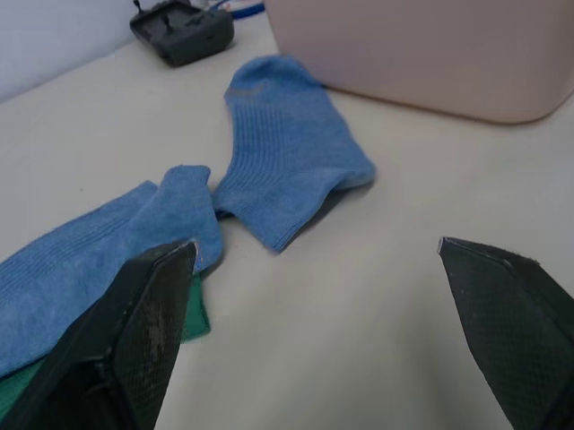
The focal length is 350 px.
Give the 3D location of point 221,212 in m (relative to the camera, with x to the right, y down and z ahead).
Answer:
(-0.037, -0.001, 0.195)

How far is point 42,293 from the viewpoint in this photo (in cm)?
17.4

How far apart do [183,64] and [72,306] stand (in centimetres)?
32.4

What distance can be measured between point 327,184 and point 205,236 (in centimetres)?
6.6

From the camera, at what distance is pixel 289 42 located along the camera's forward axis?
0.261 m

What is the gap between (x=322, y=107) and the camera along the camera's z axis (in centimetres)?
25.1

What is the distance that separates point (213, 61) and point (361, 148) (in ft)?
0.818

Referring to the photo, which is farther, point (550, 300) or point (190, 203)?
point (190, 203)

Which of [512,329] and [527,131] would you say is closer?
[512,329]

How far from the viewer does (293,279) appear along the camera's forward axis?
161 millimetres

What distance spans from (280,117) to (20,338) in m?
0.185

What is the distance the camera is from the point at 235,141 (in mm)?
228

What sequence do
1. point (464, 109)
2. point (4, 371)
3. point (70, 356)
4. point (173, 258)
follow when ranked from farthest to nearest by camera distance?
1. point (464, 109)
2. point (4, 371)
3. point (173, 258)
4. point (70, 356)

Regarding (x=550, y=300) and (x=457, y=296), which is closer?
(x=550, y=300)

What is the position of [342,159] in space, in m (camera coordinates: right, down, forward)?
(0.031, -0.032, 0.203)

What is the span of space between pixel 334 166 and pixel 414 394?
0.125 metres

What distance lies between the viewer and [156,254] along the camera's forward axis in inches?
3.17

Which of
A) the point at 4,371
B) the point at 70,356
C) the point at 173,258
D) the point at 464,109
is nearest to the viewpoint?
the point at 70,356

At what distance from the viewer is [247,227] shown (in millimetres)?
182

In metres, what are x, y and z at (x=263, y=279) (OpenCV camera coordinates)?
(-0.011, 0.031, 0.165)

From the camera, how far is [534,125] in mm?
201

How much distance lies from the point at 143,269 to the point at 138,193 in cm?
16.7

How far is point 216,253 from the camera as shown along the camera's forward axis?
0.562 ft
